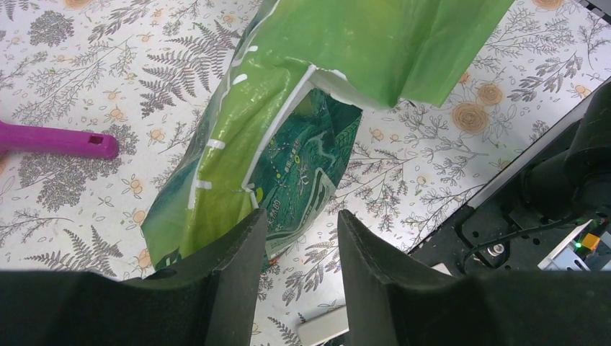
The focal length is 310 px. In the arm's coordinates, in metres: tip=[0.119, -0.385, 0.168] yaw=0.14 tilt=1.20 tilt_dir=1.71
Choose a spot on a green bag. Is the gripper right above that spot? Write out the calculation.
Green bag: at (329, 55)
Where the gripper would land: (307, 249)
Gap right in the picture ~ 0.011 m
Gap up in the picture ~ 0.059 m
Picture right, in the arm's axes = (cos(yaw), sin(yaw)) = (cos(0.14), sin(0.14)) = (0.990, 0.140)
Picture up, in the arm's axes = (-sin(yaw), cos(yaw)) = (-0.140, 0.990)
Move = gap right * picture right + gap up * picture up = 0.011 * (0.990, 0.140) + 0.059 * (-0.140, 0.990) = (0.003, 0.060) m
Goal = tip + move = (0.119, -0.385) + (0.003, 0.060) = (0.122, -0.325) m
Distance to move = sqrt(0.003**2 + 0.060**2) = 0.060 m
Lined up (within 0.02 m)? 0.060 >= 0.02, so no
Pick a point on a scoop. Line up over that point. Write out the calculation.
Scoop: at (21, 138)
Where the gripper would land: (307, 249)
Gap right in the picture ~ -0.287 m
Gap up in the picture ~ 0.105 m
Picture right, in the arm's axes = (cos(yaw), sin(yaw)) = (cos(0.14), sin(0.14)) = (0.990, 0.140)
Picture up, in the arm's axes = (-sin(yaw), cos(yaw)) = (-0.140, 0.990)
Move = gap right * picture right + gap up * picture up = -0.287 * (0.990, 0.140) + 0.105 * (-0.140, 0.990) = (-0.299, 0.064) m
Goal = tip + move = (0.119, -0.385) + (-0.299, 0.064) = (-0.180, -0.321) m
Distance to move = sqrt((-0.299)**2 + 0.064**2) = 0.306 m
Lined up to begin with (within 0.02 m)? 0.306 >= 0.02, so no
